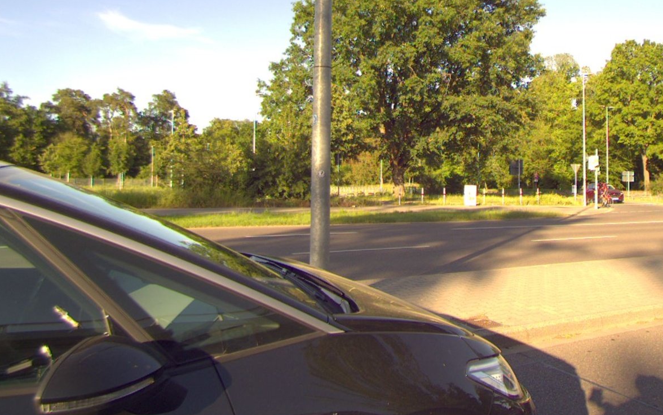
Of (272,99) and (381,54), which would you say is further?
(272,99)

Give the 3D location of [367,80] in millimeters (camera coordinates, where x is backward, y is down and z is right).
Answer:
(-35786, -7966, 2373)

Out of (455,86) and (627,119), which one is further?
(627,119)

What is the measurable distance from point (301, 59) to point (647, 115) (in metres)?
50.8

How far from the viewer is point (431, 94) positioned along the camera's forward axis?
130ft

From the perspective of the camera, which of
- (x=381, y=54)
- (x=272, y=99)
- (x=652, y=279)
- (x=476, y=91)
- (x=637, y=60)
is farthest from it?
(x=637, y=60)

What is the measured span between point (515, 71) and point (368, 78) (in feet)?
36.2

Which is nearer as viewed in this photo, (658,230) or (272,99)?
(658,230)

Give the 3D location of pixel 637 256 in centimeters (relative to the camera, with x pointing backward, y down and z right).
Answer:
(-871, 78, 505)

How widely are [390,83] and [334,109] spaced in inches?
588

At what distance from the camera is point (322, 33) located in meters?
5.34

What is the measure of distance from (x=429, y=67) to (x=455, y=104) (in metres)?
4.46

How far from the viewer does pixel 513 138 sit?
38.6 metres

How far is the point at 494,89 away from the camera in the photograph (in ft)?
120

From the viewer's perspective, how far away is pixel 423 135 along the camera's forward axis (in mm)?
41583

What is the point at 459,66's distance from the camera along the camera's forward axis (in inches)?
1698

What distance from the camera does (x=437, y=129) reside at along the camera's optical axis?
43.9 m

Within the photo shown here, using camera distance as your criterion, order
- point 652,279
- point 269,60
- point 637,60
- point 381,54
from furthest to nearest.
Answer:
point 637,60 > point 269,60 > point 381,54 > point 652,279

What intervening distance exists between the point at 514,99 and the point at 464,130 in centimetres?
930

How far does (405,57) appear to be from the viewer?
37.2m

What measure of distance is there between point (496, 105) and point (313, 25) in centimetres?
3572

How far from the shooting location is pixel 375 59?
1412 inches

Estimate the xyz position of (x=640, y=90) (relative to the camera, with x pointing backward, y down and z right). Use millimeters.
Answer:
(-69904, -15020, 41715)
